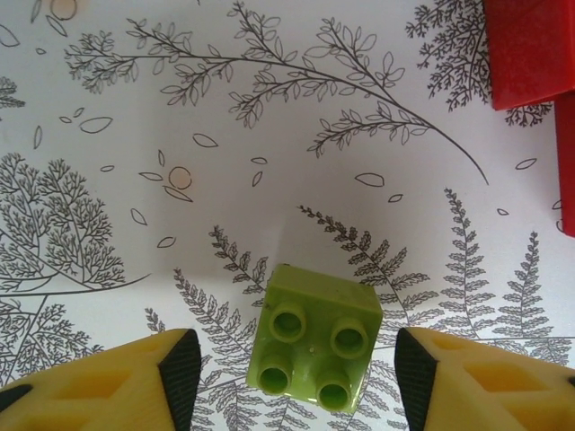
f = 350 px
Operator: Camera-to-point at column 108, row 215 range (millimeters)? Leave out the unit.
Robot: 115
Operator: If I'm looking through this camera, how far away is the light green brick seen at column 314, row 339 (millimeters)? Leave out the unit.
Robot: 92
Operator: How far is the point at column 373, row 400 from me, looking through this camera (millimeters)? Leave out the unit.
Robot: 115
Operator: Estimate the camera's range to the point at column 84, row 71. In millimeters, please. Leave out the unit.
Robot: 108
